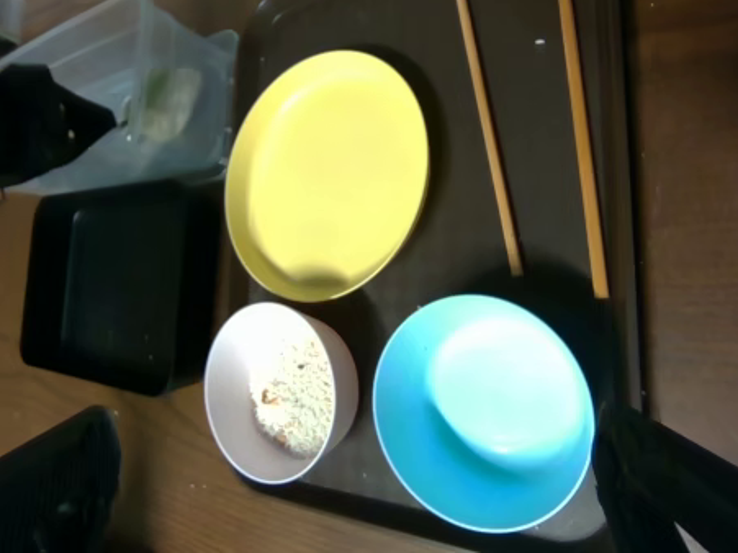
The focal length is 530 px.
**Question:** For alignment with the yellow plate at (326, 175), what lateral step should the arm take? Use m.
**Answer:** 0.016 to the left

**Question:** Tell me the up/down offset of the black tray at (373, 7) relative to the end effector's line of sight in the wrist image. Use m.
**Answer:** 0.076 up

**Question:** need to line the fingers up with the rice, which way, left or right?
**Answer:** left

